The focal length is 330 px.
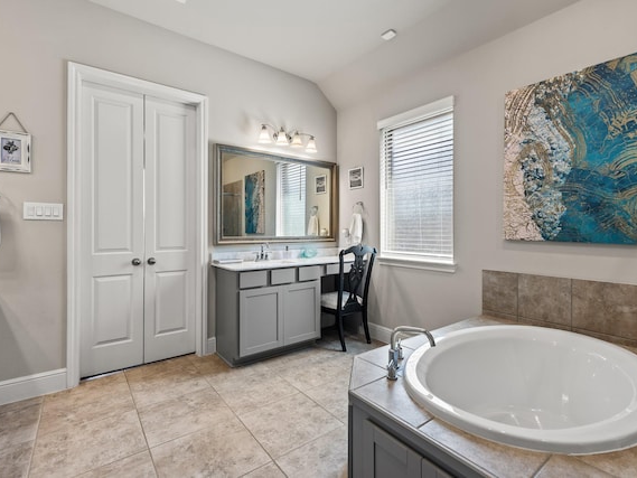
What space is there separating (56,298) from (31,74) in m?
1.49

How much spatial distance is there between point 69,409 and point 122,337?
644 mm

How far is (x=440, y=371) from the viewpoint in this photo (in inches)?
64.1

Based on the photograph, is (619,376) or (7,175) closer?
(619,376)

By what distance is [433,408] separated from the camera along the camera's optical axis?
1.16 meters

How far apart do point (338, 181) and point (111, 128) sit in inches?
85.7

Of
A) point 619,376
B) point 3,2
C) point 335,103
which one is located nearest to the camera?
point 619,376

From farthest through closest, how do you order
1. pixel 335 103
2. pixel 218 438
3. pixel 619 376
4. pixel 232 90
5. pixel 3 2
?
pixel 335 103 → pixel 232 90 → pixel 3 2 → pixel 218 438 → pixel 619 376

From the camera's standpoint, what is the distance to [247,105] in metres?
3.19

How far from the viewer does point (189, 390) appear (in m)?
2.34

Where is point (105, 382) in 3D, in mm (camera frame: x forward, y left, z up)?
(2469, 1543, -1040)

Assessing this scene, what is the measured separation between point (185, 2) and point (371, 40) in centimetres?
148

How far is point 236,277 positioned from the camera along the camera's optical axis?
2.66m

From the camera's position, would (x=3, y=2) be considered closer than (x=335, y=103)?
Yes

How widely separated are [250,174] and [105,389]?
205 cm

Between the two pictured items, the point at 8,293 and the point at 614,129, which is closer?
the point at 614,129

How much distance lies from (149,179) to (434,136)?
2422mm

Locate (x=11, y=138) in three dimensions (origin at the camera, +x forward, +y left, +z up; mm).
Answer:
(2165, 1941, 639)

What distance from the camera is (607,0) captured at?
6.19 feet

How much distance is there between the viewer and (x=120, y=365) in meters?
2.68

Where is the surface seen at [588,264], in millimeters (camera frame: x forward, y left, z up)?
(1990, -1632, -155)

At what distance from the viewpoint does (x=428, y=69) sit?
2.85m

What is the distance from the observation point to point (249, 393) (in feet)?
7.52
